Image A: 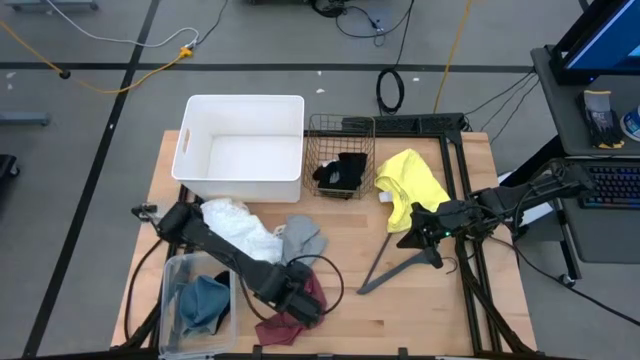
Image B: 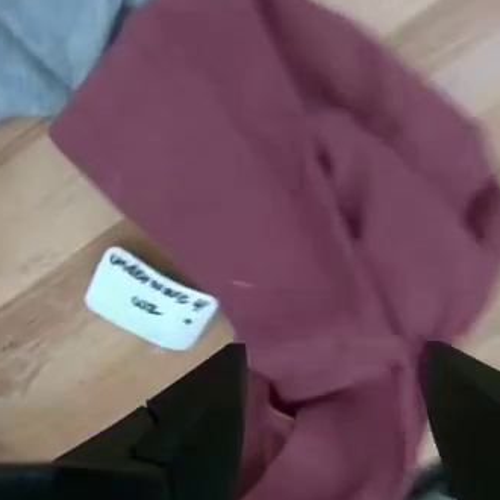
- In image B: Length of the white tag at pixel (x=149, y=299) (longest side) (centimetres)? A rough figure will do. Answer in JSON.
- {"result_cm": 5}
